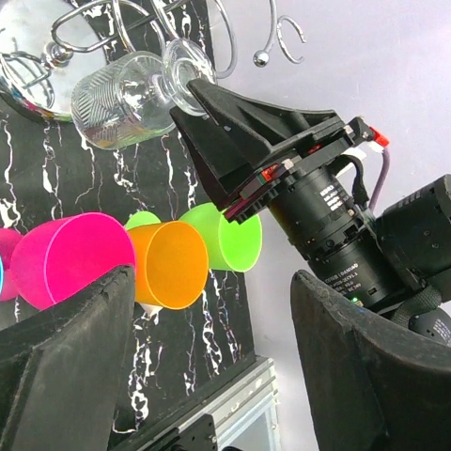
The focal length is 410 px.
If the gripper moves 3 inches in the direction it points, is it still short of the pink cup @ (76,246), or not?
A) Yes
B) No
A

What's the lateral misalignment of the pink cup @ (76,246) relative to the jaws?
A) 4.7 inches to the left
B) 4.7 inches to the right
A

